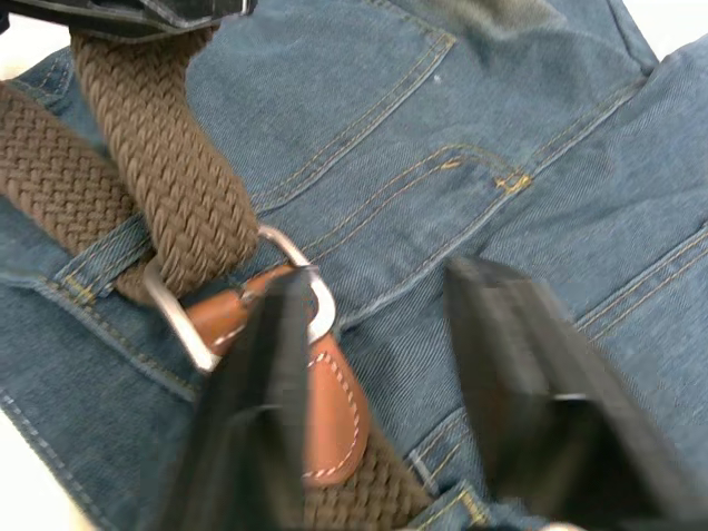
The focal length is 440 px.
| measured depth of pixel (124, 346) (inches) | 6 |
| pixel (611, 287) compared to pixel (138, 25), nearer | pixel (138, 25) |
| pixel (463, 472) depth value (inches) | 5 |
